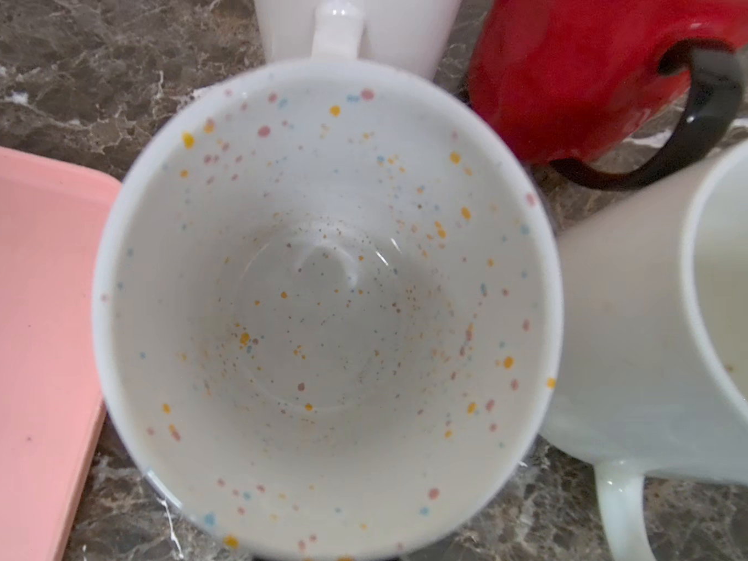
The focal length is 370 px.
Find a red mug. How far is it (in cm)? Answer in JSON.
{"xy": [578, 67], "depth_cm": 12.9}
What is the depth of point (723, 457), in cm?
8.9
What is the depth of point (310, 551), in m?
0.068
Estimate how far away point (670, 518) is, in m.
0.157
